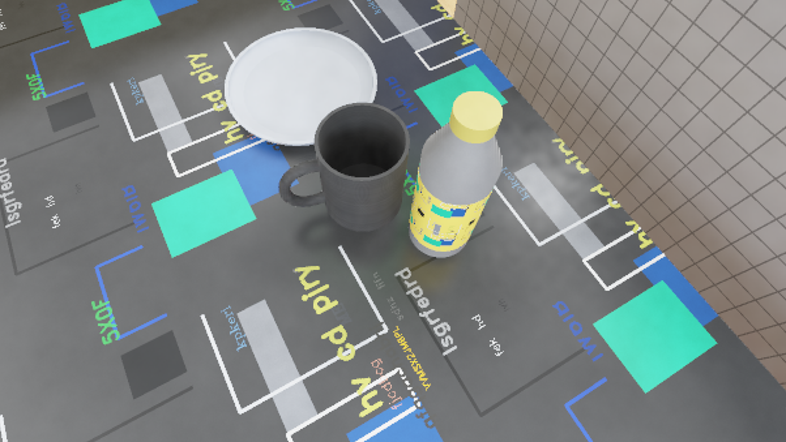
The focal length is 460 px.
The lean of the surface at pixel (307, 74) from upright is 90 deg.
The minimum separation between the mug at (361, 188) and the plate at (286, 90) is 0.029 m.
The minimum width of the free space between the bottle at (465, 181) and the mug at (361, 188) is 0.013 m.
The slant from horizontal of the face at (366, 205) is 90 deg.
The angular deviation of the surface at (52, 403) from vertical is 90 deg.
